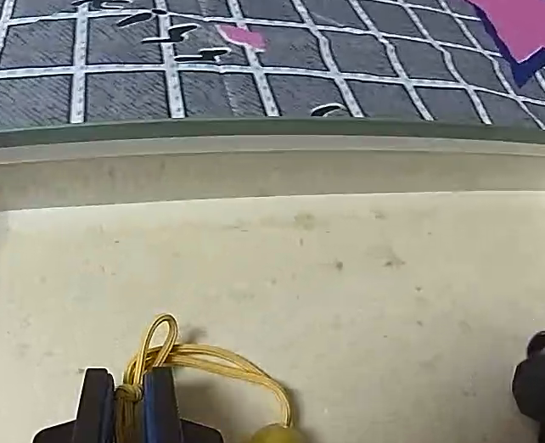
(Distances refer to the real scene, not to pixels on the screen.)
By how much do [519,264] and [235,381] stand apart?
0.13 metres

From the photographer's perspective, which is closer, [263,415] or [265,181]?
[263,415]

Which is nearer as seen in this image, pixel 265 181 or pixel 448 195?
pixel 265 181

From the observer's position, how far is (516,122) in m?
0.26

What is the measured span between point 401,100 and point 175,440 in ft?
0.65

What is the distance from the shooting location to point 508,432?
0.482 feet

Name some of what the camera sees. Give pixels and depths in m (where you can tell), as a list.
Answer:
- yellow cord bracelet [215, 366]
- tray [295, 187]: 0.178 m

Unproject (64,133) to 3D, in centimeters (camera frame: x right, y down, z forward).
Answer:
(-5.8, -2.6, 14.0)

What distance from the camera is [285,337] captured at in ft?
0.49

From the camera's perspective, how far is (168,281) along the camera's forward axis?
5.88 inches

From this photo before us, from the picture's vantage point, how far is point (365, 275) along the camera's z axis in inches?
6.64

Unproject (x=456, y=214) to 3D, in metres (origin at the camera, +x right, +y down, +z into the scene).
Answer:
(0.073, -0.003, 0.198)

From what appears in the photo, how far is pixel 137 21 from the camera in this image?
0.767 feet

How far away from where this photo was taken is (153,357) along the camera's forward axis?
133 millimetres

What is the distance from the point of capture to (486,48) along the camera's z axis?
30.3 centimetres

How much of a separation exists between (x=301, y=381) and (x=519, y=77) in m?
0.25

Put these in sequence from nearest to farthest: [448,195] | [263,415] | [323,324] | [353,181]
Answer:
[263,415] < [323,324] < [353,181] < [448,195]

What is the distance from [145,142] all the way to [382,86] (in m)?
0.14
